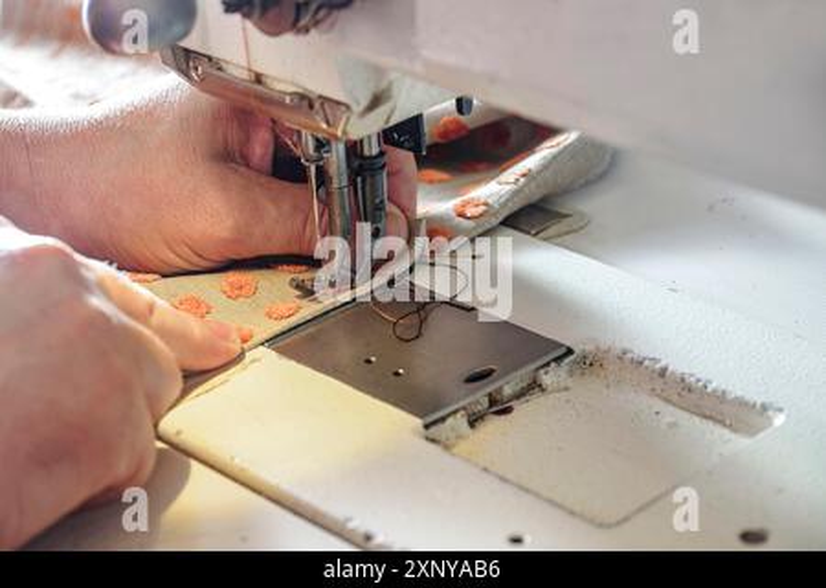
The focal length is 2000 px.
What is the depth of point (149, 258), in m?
0.57
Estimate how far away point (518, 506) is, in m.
0.46
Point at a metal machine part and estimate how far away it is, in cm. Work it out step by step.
Pixel: (423, 361)
Edges: (272, 346), (566, 353)
Span in pixels = sqrt((566 - 272)^2 + (353 - 346)^2) = 294 px
Physical span: about 7.5 cm
Depth = focal length * physical span / span in pixels = 2000 * 7.5 / 294 = 51.0 cm
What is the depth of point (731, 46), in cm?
39.7
